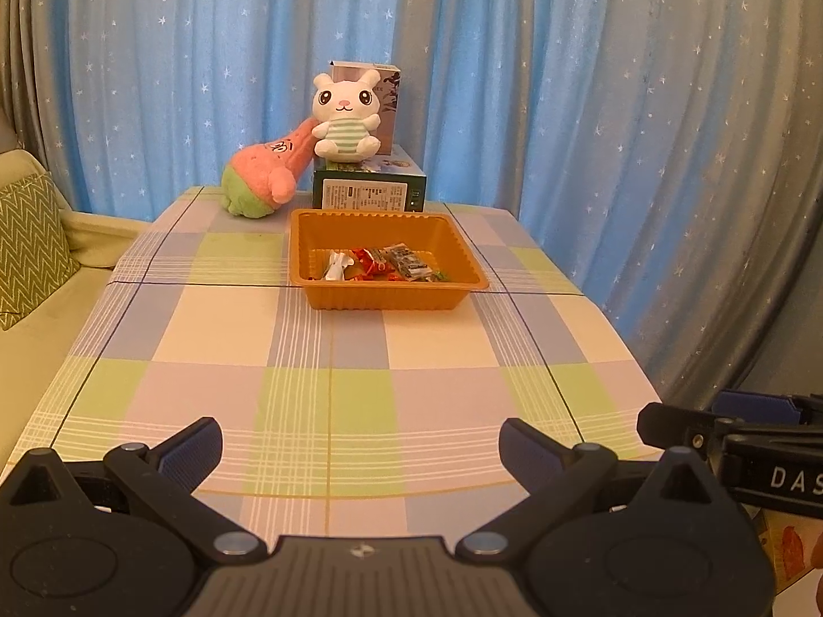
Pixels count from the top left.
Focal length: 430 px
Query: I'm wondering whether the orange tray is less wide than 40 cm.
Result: yes
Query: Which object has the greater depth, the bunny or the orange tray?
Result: the bunny
